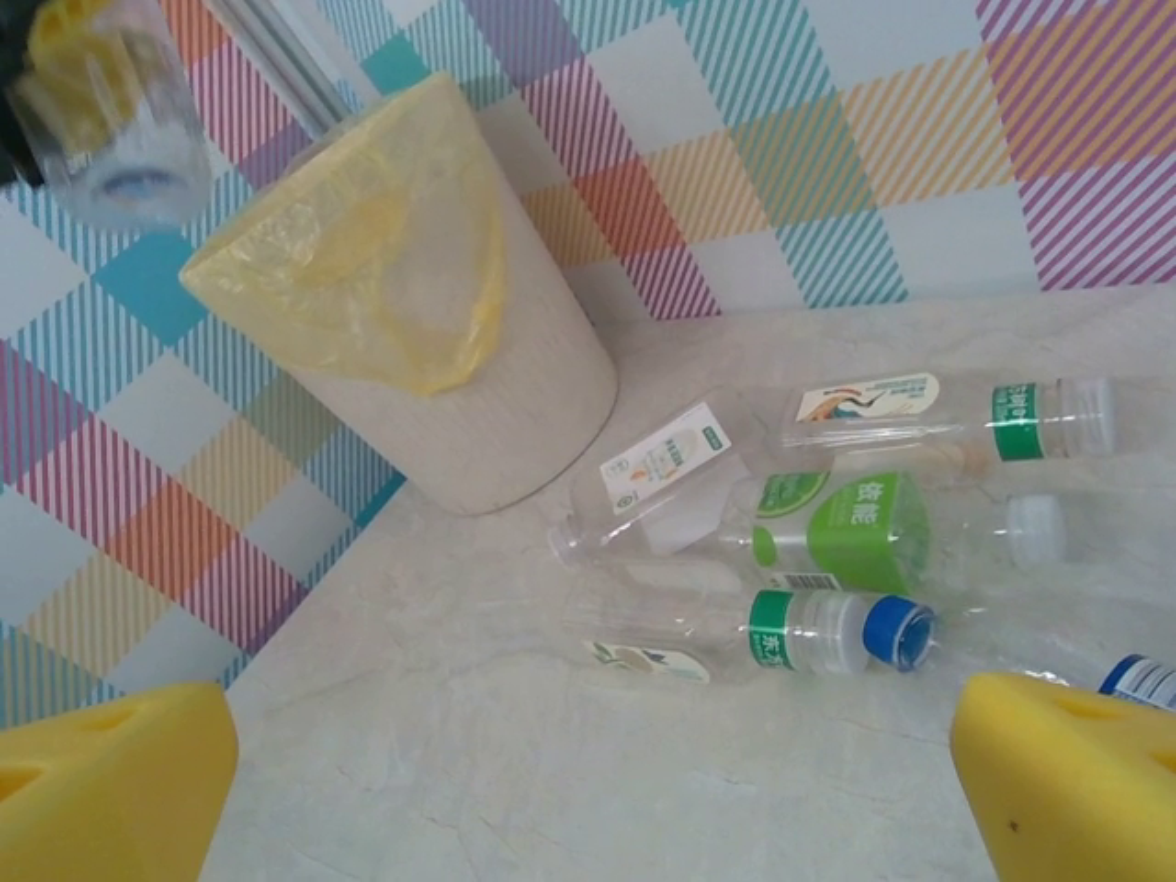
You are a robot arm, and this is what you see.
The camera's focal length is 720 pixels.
Operator: If the camera swivels sideways, in which direction, right or left, is the yellow bag located at (361, 267) lost before it is ever centred?
Robot: right
Operator: If a robot used the white cap located at (1035, 519)'s position as its estimate of where the white-capped bottle located at (671, 633) is, which way would that estimate be off in the image, right or left?
Robot: right
Operator: If only the right half of the picture were kept, would the yellow bag located at (361, 267) be cropped out?
Robot: yes
Operator: Two boxes are each made to snugly fit one item, the white cap located at (1035, 519) or the yellow bag located at (361, 267). Which box is made for the white cap located at (1035, 519), the bigger box or the smaller box?
Robot: the smaller box
Operator: Were the wrist camera rolled upside down about its lens axis, would the white-capped bottle located at (671, 633) show up to the left or right of the white cap located at (1035, 519)?
Robot: right
Operator: To describe the white cap located at (1035, 519) compared to the yellow bag located at (361, 267) in real life, which word is accurate, smaller or bigger?
Robot: smaller
